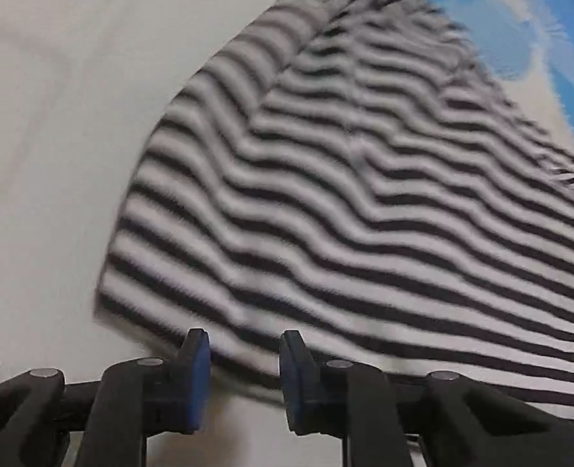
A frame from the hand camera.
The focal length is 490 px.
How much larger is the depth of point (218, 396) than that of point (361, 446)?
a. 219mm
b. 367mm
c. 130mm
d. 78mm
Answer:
c.
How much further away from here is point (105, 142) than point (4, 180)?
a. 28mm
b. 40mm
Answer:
a.
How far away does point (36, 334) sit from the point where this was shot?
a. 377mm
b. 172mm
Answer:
b.
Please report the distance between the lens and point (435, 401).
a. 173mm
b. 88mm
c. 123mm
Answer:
b.
